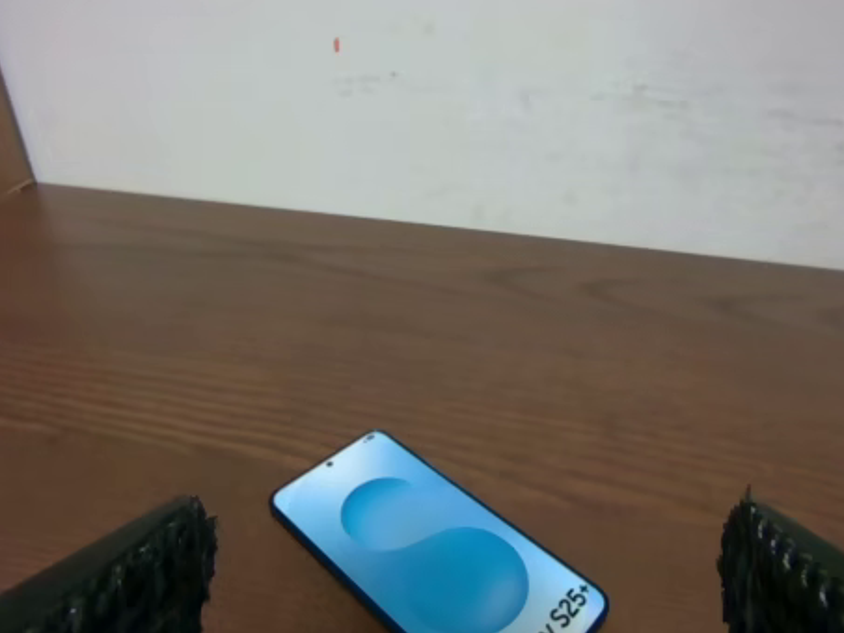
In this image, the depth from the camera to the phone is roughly 26.9 cm.
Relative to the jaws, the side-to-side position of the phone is 0.6 cm left.
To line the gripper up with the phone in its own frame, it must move 15.3 cm down.
